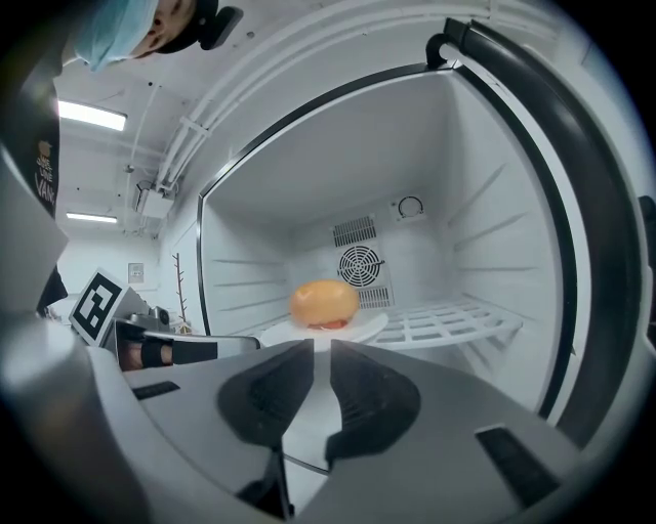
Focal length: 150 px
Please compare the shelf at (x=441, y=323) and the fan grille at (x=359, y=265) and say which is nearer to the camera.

The shelf is closest.

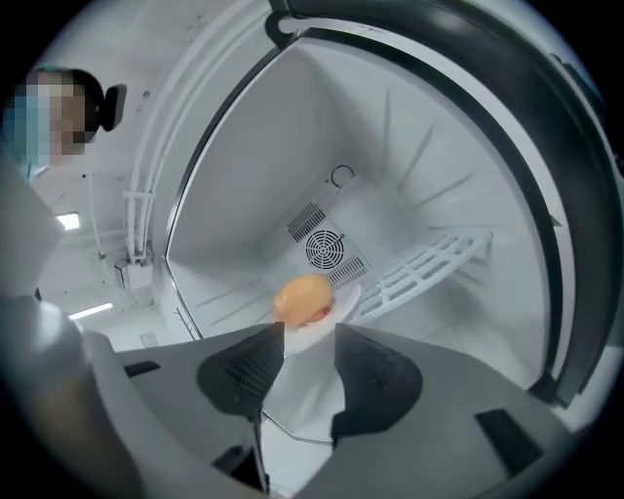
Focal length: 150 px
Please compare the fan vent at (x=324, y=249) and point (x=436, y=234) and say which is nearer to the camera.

Point (x=436, y=234) is closest.

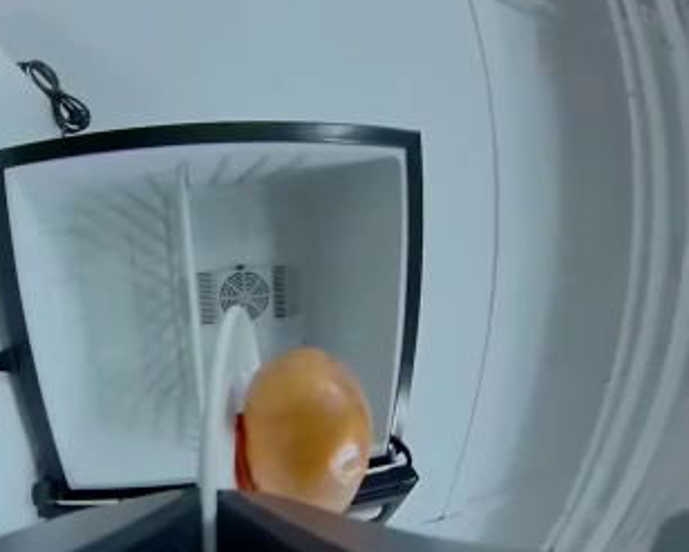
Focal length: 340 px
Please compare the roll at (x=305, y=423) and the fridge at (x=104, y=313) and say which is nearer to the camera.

The roll is closest.

